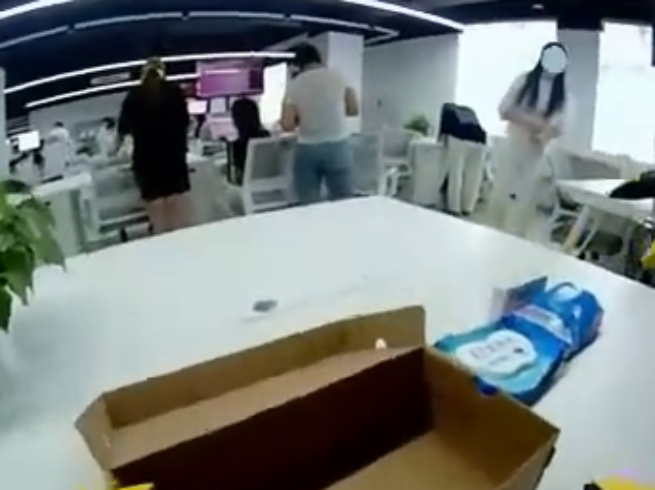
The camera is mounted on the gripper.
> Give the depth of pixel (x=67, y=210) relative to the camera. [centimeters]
259.6 centimeters
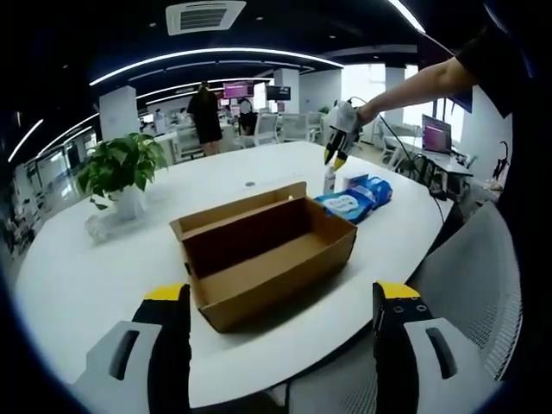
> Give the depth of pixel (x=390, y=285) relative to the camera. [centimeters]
9.4 centimeters
